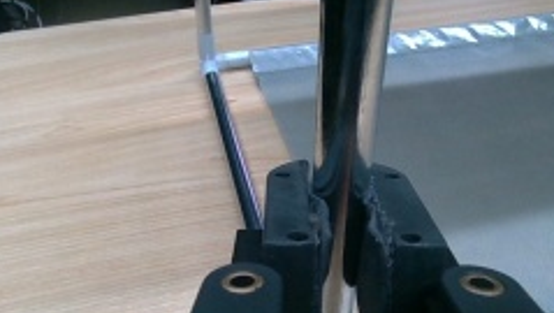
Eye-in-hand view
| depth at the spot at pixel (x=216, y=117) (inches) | 11.9 |
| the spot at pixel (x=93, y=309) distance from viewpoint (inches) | 7.5 |
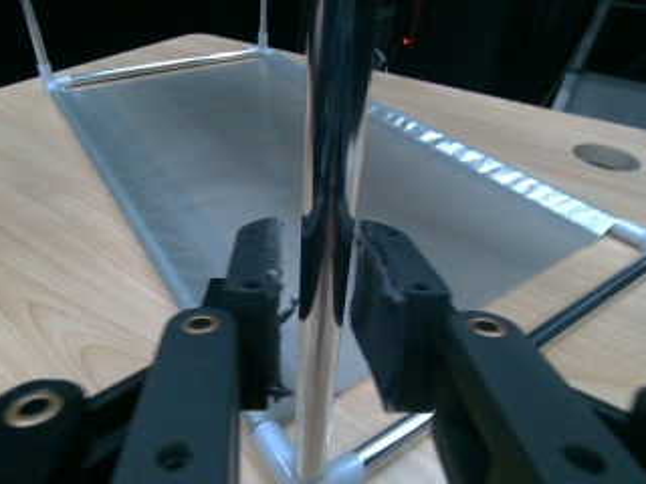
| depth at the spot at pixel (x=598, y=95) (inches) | 57.3 |
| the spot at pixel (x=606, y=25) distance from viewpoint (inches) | 54.7 |
